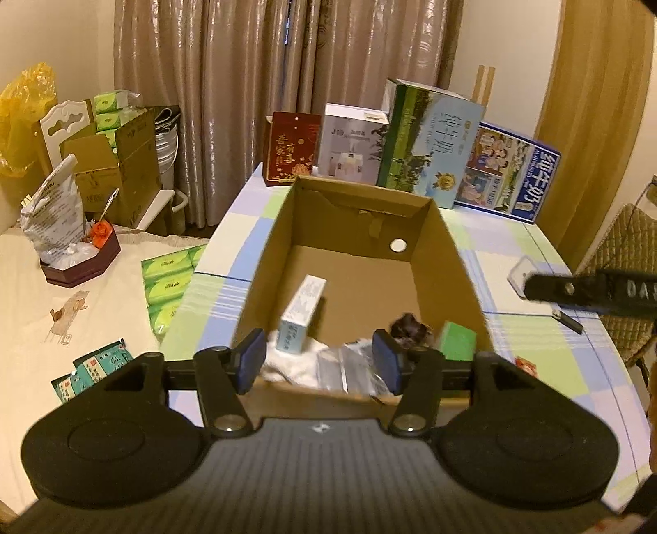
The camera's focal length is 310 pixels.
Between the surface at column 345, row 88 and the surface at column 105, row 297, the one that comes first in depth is the surface at column 105, row 297.
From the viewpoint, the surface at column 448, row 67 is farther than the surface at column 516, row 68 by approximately 532 mm.
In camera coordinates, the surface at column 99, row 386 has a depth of 64 mm.
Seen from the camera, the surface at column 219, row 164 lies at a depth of 1611 mm.
